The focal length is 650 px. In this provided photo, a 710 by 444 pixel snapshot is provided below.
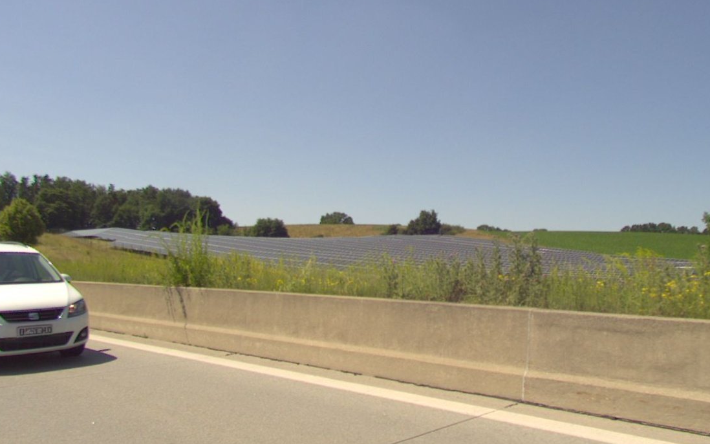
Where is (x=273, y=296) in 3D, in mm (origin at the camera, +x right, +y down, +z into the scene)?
(-1180, 1072, 9573)

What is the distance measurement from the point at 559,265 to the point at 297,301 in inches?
142

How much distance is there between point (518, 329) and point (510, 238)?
2512 mm

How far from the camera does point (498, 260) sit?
9.34 meters

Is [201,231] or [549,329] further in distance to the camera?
[201,231]

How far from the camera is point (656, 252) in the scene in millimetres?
8186

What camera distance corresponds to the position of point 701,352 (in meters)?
5.10

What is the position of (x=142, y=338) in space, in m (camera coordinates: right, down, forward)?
(-3.81, 2.06, 12.03)

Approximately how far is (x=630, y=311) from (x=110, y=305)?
1051 cm

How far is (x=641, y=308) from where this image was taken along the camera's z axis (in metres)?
6.14

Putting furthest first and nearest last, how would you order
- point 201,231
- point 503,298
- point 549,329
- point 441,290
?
point 201,231, point 441,290, point 503,298, point 549,329

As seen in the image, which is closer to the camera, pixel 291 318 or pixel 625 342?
pixel 625 342

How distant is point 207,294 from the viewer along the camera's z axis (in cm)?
1092

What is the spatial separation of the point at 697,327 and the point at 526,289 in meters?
2.00

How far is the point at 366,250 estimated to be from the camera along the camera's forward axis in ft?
42.2

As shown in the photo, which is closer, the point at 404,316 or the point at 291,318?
the point at 404,316

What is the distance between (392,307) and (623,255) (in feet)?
11.6

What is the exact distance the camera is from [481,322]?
6.78 metres

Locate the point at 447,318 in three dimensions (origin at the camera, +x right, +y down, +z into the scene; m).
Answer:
(1.05, 1.06, 7.16)

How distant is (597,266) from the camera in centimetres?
803

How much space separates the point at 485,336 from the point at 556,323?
841mm

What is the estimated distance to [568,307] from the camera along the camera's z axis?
22.1ft

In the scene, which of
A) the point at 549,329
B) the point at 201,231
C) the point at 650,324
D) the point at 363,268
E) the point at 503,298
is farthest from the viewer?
the point at 201,231
